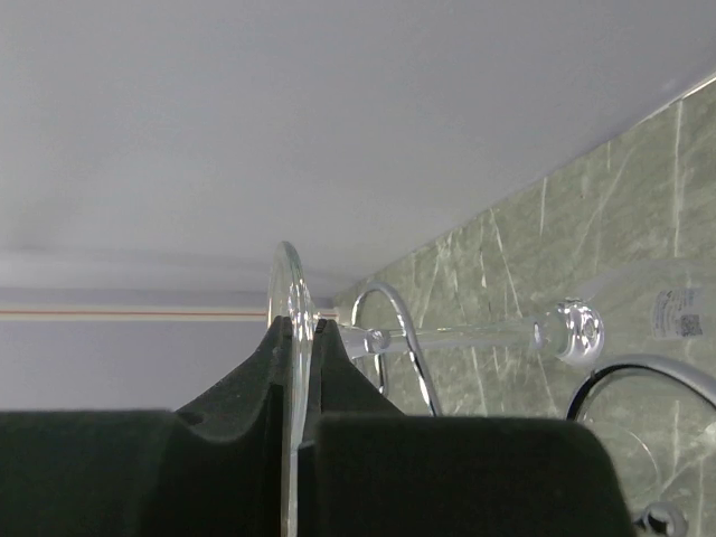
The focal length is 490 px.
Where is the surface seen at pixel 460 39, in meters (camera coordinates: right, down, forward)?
(0.072, -0.162, 0.346)

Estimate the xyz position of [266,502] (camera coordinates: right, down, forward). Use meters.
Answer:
(-0.012, 0.030, 0.061)

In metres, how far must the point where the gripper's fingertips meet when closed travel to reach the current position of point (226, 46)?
0.261

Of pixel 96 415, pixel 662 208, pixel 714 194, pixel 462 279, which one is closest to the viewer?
pixel 96 415

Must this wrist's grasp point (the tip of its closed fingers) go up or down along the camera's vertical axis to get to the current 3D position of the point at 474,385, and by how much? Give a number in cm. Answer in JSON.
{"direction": "down", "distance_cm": 13.6}

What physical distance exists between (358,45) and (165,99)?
162 mm

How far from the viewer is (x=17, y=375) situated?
827mm

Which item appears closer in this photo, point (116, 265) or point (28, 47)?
point (28, 47)

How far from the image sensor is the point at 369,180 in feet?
1.813

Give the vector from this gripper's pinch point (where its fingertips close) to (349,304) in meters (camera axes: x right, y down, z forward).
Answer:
(-0.004, 0.058, 0.868)

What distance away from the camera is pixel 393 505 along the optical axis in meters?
0.030

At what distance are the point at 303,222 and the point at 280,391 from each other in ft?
1.912

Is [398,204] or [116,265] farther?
[116,265]

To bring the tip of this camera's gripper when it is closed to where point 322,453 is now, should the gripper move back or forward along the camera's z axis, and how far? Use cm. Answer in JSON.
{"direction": "back", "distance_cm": 11.7}

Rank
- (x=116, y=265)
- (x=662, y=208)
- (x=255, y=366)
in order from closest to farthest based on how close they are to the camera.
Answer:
(x=255, y=366) < (x=662, y=208) < (x=116, y=265)

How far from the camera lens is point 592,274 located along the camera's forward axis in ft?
1.626

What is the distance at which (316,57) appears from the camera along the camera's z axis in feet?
1.144

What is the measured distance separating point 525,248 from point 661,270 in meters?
0.162

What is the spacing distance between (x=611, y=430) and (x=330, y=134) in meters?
0.382

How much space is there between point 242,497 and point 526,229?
0.568m

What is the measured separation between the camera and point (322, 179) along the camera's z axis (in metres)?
0.544

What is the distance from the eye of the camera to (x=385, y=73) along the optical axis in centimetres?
37.3

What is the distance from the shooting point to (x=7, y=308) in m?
0.727

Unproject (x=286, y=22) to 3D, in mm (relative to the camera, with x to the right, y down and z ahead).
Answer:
(-47, -161, 314)

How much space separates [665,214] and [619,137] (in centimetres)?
9.1

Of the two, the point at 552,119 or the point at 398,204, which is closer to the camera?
the point at 552,119

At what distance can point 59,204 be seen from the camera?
0.560 m
